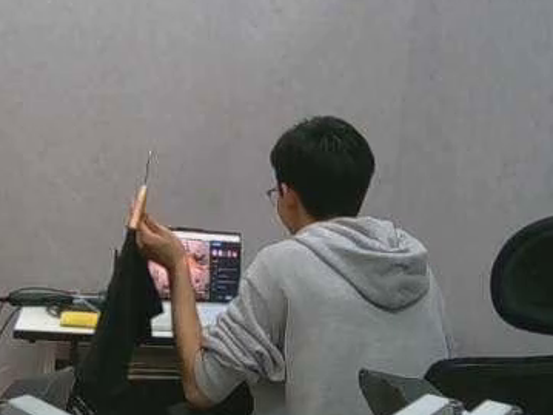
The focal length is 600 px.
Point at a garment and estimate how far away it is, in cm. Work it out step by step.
Position in the image: (338, 300)
Edge pixels: (252, 397), (419, 243)
Size in the image = sqrt((419 - 252)**2 + (397 - 243)**2) = 227 px
Real size ~ 40.2 cm
Distance from the camera = focal length * real size / size in the image = 600 * 40.2 / 227 = 106.3 cm
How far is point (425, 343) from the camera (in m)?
1.016
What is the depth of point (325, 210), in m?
1.118
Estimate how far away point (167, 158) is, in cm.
203.0
